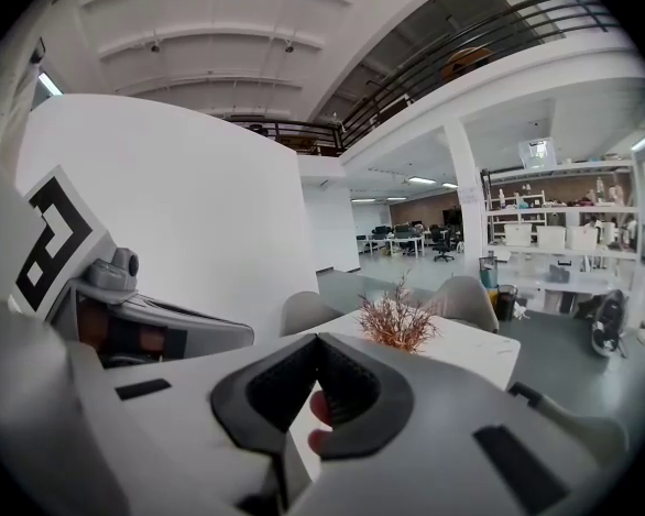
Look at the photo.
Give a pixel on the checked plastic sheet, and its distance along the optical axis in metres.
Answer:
No checked plastic sheet in view
